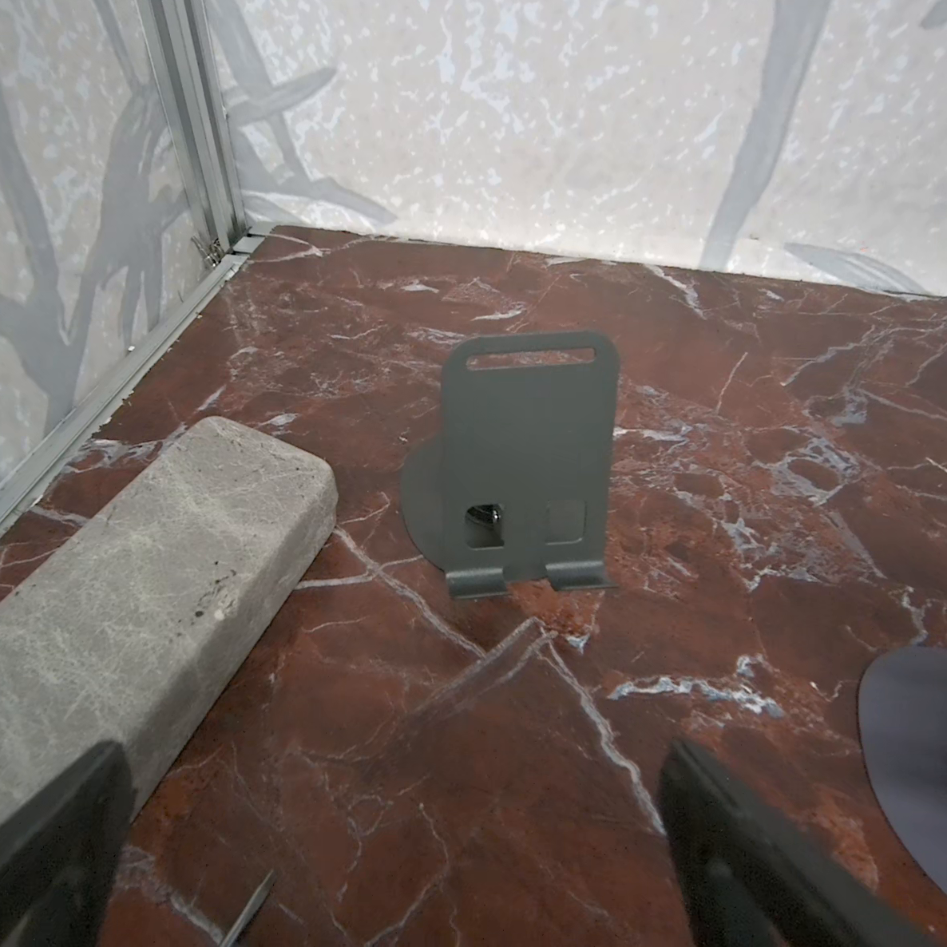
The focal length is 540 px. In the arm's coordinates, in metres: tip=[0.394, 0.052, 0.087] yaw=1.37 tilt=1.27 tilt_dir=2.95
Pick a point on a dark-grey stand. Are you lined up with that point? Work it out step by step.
Dark-grey stand: pixel (506, 485)
Where the gripper would land if it went straight down: (397, 882)
Error right in the picture ≈ 0.039 m
Error up in the picture ≈ 0.097 m
Picture right, in the arm's axes = (cos(yaw), sin(yaw)) = (cos(1.37), sin(1.37)) = (0.199, 0.980)
Picture up, in the arm's axes = (-sin(yaw), cos(yaw)) = (-0.980, 0.199)
Move = error right · picture right + error up · picture up = 0.039 · (0.199, 0.980) + 0.097 · (-0.980, 0.199) = (-0.087, 0.058) m
New position = tip + move = (0.394, 0.052) + (-0.087, 0.058) = (0.307, 0.110) m
Distance to move = √((-0.087)² + 0.058²) = 0.105 m
Lined up (within 0.02 m)? 0.105 ≥ 0.02, so no
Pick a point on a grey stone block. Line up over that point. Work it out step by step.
Grey stone block: pixel (118, 642)
Where the gripper would land if it went straight down: (397, 882)
Error right in the picture ≈ -0.081 m
Error up in the picture ≈ 0.049 m
Picture right, in the arm's axes = (cos(yaw), sin(yaw)) = (cos(1.37), sin(1.37)) = (0.199, 0.980)
Picture up, in the arm's axes = (-sin(yaw), cos(yaw)) = (-0.980, 0.199)
Move = error right · picture right + error up · picture up = -0.081 · (0.199, 0.980) + 0.049 · (-0.980, 0.199) = (-0.064, -0.070) m
New position = tip + move = (0.394, 0.052) + (-0.064, -0.070) = (0.330, -0.018) m
Distance to move = √((-0.064)² + (-0.070)²) = 0.095 m
Already lined up (within 0.02 m)? 0.095 ≥ 0.02, so no
